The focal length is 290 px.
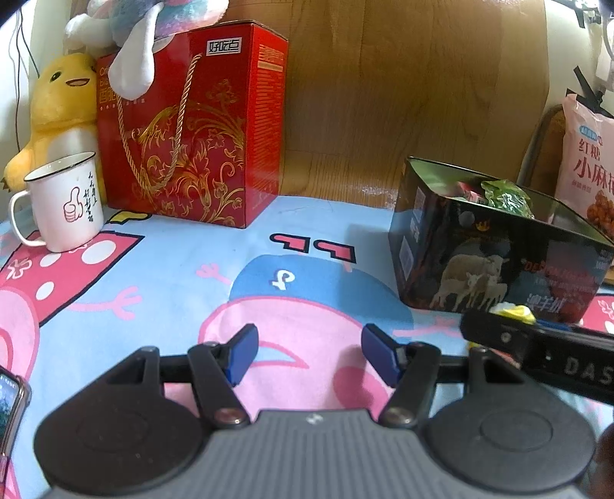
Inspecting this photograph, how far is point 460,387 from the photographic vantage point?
134mm

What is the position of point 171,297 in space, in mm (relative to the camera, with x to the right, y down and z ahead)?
(-100, 23, 182)

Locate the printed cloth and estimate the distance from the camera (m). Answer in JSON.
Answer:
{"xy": [172, 276], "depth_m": 0.201}

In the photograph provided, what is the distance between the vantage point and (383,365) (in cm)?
11.1

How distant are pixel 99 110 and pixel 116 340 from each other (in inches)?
10.68

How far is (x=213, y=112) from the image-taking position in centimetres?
21.6

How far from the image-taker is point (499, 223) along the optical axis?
151mm

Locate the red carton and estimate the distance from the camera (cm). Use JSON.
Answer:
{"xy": [192, 126], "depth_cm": 22.6}

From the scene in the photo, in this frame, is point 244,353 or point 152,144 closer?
point 244,353

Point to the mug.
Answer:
(65, 203)

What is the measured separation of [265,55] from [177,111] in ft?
0.316

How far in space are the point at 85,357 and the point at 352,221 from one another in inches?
10.85

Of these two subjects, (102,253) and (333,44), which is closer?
(102,253)

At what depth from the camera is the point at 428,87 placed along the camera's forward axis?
0.931 ft

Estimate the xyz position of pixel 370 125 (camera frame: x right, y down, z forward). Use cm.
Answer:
(7.1, -17.5, 32.8)

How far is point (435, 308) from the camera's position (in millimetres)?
193

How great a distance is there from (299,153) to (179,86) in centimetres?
18.8

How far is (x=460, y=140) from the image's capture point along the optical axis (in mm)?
325

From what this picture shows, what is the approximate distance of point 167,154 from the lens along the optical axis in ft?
0.801

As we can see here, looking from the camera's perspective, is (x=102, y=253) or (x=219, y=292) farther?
(x=102, y=253)
